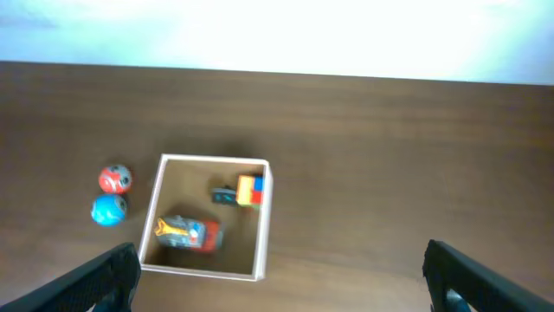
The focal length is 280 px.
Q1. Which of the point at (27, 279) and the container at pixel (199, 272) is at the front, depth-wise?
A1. Looks like the container at pixel (199, 272).

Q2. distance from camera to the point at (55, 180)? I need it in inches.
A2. I'd say 23.7 in.

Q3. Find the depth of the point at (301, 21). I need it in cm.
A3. I'd say 52.3 cm.

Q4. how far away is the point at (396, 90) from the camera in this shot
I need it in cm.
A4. 61.9 cm from the camera.

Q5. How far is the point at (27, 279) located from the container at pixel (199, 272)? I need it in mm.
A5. Close to 380 mm.

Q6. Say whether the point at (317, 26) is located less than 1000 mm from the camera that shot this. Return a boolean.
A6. True

